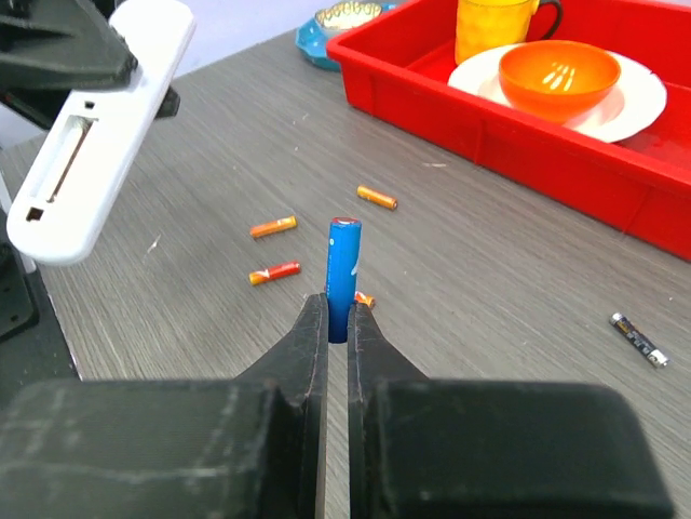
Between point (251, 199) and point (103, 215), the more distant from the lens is point (251, 199).
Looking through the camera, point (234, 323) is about 34 cm away.
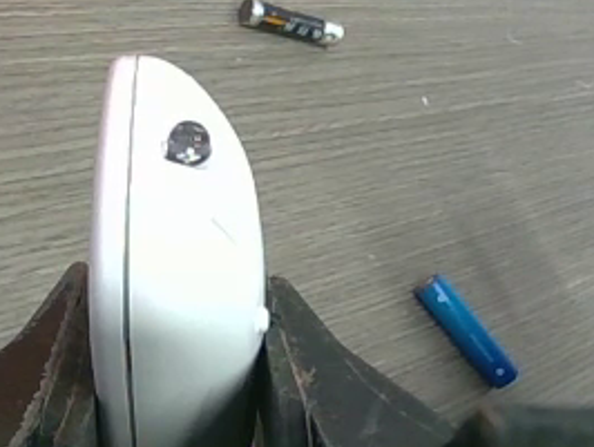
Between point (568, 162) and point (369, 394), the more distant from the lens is point (568, 162).
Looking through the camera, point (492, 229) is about 35 cm away.
